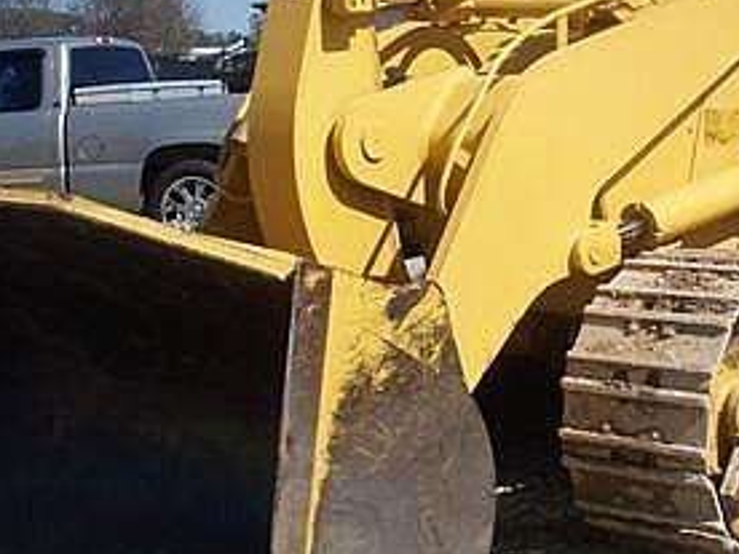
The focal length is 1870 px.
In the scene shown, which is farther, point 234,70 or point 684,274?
point 234,70

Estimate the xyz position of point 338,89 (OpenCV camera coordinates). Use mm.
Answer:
(-92, -554, 5535)

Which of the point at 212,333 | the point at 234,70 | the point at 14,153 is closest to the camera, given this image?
the point at 212,333

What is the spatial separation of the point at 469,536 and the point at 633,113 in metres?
1.82

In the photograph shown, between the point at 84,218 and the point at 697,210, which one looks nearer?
the point at 84,218

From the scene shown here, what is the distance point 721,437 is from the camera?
5404mm

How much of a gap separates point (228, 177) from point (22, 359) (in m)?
0.96

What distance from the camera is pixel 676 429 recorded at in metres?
5.13

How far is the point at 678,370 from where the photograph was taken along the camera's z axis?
5.10 meters

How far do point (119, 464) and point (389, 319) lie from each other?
145cm

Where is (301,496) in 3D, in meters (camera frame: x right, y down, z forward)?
(-0.14, 0.47, 4.07)

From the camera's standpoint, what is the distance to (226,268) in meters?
4.40

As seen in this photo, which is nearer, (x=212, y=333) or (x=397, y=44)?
(x=212, y=333)

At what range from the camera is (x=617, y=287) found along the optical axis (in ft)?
18.1

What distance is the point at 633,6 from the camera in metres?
6.16

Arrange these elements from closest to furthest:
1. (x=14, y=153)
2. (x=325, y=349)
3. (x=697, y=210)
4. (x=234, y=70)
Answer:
(x=325, y=349) → (x=697, y=210) → (x=14, y=153) → (x=234, y=70)

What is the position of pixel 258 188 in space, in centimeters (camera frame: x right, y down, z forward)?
(-32, -26, 553)

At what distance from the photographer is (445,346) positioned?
4.38 m

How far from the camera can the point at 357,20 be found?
5.60 metres

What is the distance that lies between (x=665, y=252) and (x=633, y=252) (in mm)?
105

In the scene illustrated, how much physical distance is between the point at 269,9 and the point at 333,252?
771 millimetres

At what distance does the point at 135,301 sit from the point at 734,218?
218 cm

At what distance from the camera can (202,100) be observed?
567 inches
